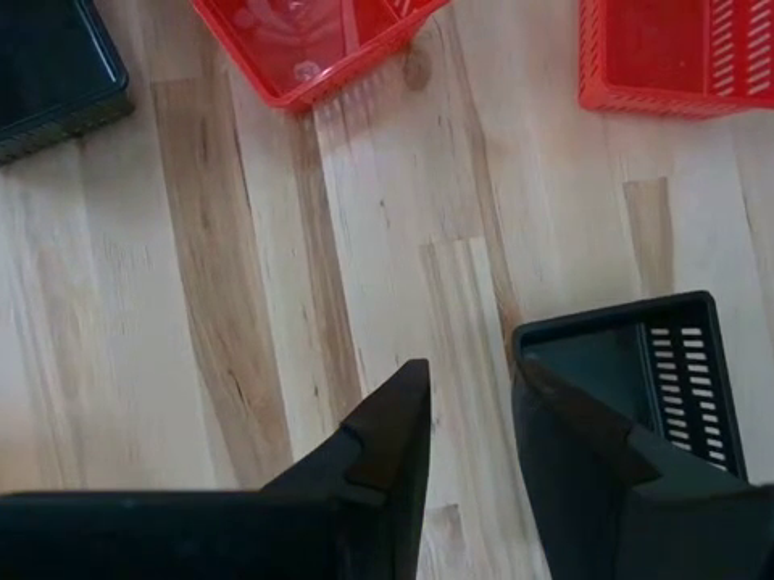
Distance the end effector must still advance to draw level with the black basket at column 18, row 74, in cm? Around 20.9 cm
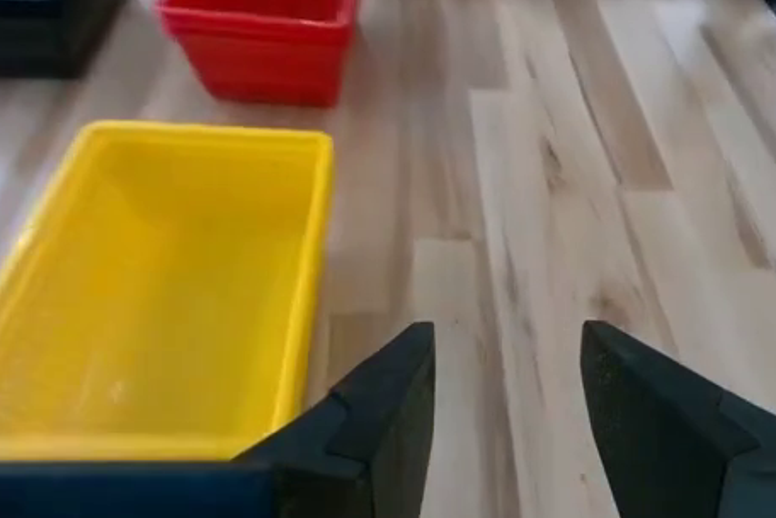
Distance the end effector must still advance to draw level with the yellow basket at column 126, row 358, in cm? Around 12.9 cm
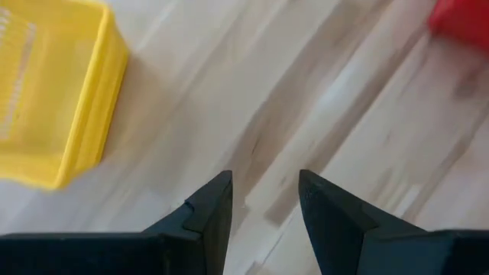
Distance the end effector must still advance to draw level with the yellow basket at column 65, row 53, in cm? Around 17.0 cm
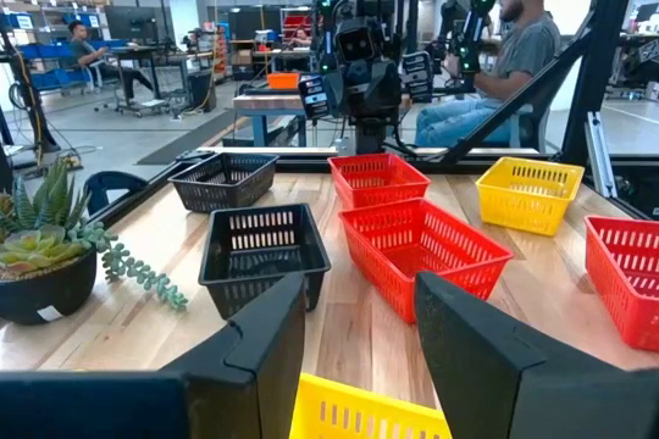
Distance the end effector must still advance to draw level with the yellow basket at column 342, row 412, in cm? Around 7.9 cm
